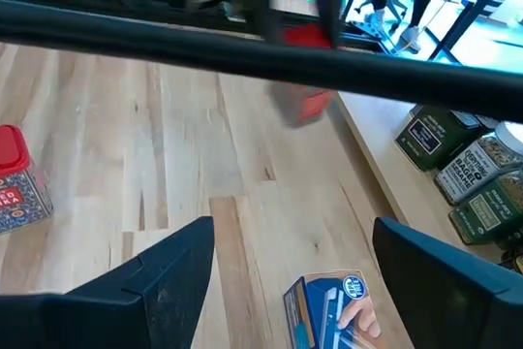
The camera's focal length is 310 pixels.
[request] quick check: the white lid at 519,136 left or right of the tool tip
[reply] right
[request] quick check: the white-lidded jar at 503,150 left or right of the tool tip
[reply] right
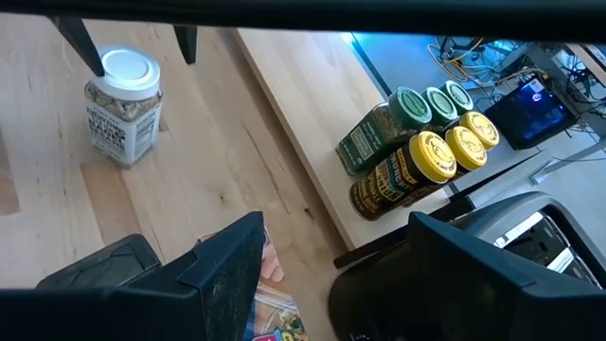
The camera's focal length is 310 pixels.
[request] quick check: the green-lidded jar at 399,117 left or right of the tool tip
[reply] right
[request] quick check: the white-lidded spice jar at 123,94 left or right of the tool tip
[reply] left
